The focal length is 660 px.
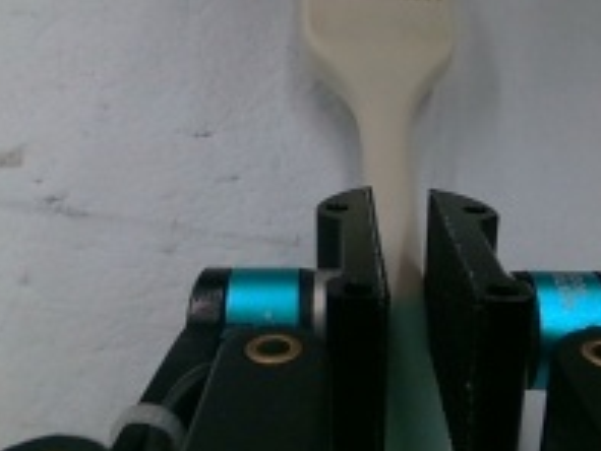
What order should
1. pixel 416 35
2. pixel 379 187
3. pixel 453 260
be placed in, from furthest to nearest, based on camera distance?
pixel 416 35, pixel 379 187, pixel 453 260

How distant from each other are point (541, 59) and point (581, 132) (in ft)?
0.077

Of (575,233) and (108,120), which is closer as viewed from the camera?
(575,233)

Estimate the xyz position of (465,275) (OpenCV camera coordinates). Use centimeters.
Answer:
(2.0, 0.6, 7.7)

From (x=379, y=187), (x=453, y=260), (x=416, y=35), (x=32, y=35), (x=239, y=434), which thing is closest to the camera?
(x=239, y=434)

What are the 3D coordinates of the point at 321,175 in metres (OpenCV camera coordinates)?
(0.004, -0.010, 0.132)

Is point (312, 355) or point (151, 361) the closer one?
point (312, 355)

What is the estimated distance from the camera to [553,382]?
6.7 cm

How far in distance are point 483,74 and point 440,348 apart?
0.083m

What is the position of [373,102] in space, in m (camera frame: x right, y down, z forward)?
(0.014, -0.023, 0.121)

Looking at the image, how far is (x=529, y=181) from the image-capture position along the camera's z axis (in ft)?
0.430

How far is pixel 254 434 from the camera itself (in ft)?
0.186

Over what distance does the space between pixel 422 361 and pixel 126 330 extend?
5.2cm

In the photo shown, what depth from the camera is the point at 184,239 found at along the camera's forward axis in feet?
0.413

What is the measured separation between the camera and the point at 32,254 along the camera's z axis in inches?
4.93

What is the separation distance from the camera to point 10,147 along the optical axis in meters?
0.141

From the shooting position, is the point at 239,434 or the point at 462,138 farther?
the point at 462,138

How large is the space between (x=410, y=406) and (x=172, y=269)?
0.053 metres

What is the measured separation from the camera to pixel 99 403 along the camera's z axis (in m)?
0.108

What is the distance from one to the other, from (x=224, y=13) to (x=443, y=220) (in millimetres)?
99

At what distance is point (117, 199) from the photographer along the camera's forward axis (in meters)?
0.132

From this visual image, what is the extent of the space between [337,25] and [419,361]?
0.244 ft

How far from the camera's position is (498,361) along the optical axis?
7.3 cm
